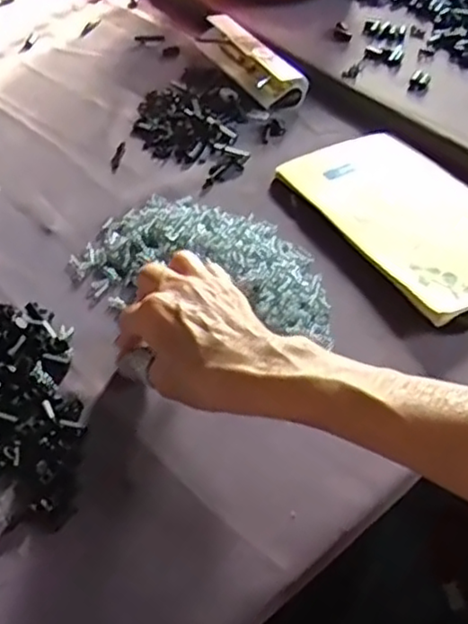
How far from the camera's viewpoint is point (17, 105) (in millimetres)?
677

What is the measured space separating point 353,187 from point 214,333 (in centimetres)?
26.7

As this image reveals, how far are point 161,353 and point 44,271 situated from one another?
0.178 meters

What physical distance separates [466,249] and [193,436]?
26.3 cm

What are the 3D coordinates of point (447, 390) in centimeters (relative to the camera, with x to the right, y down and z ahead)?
(10.8, 3.9, 35.3)

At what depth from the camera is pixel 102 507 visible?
0.381 meters

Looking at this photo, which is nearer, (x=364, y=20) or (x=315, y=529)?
(x=315, y=529)

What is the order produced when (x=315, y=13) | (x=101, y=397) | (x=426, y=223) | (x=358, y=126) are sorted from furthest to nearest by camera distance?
(x=315, y=13) → (x=358, y=126) → (x=426, y=223) → (x=101, y=397)

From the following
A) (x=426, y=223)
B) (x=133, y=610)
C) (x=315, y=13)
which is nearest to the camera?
(x=133, y=610)

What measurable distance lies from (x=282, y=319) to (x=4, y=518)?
219mm

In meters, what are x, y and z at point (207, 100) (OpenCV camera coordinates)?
(-0.028, -0.218, 0.685)

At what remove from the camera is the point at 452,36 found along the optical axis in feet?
2.484

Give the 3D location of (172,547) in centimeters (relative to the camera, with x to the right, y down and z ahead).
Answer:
(-3.3, 12.7, 37.0)

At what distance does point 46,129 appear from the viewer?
2.133ft

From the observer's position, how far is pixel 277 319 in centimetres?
47.2

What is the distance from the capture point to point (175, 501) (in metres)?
0.392

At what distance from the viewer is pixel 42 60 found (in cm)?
74.1

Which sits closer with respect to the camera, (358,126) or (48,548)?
(48,548)

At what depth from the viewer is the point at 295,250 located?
53.1cm

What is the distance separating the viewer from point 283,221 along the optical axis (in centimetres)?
57.1

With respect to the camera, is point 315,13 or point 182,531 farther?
point 315,13

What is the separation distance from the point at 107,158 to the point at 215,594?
15.95 inches

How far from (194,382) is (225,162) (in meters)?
0.299
